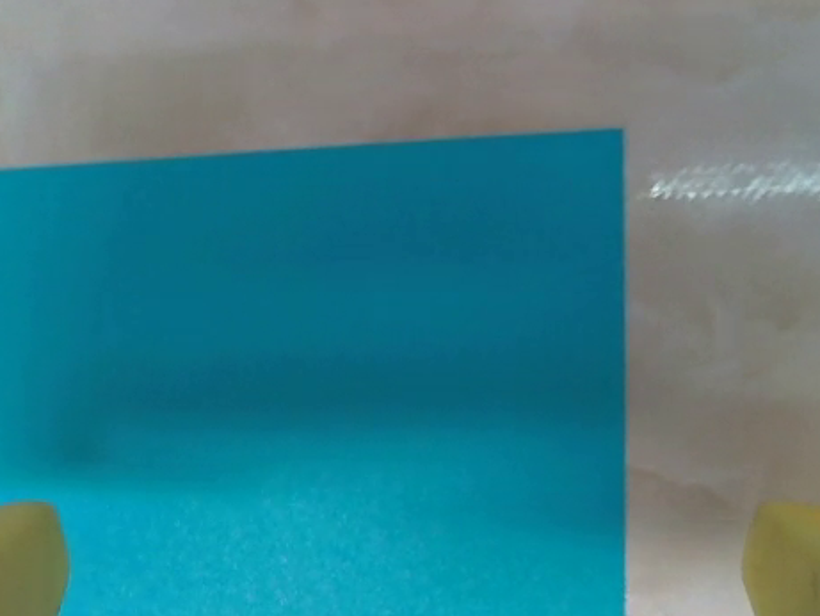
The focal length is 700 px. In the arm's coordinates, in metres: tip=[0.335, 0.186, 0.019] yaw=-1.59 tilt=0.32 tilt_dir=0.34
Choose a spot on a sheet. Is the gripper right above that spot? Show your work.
Sheet: pixel (226, 426)
Where the gripper would land: (414, 499)
Offset right in the image ~ -0.028 m
Offset up in the image ~ 0.010 m
Image right, in the arm's axes = (cos(yaw), sin(yaw)) = (cos(-1.59), sin(-1.59)) = (-0.019, -1.000)
Image up, in the arm's axes = (-sin(yaw), cos(yaw)) = (1.000, -0.019)
Move = offset right * image right + offset up * image up = -0.028 * (-0.019, -1.000) + 0.010 * (1.000, -0.019) = (0.011, 0.028) m
New position = tip + move = (0.335, 0.186) + (0.011, 0.028) = (0.346, 0.214) m
Length of the move = sqrt(0.011**2 + 0.028**2) = 0.030 m
Lined up (within 0.02 m)? 0.030 >= 0.02, so no
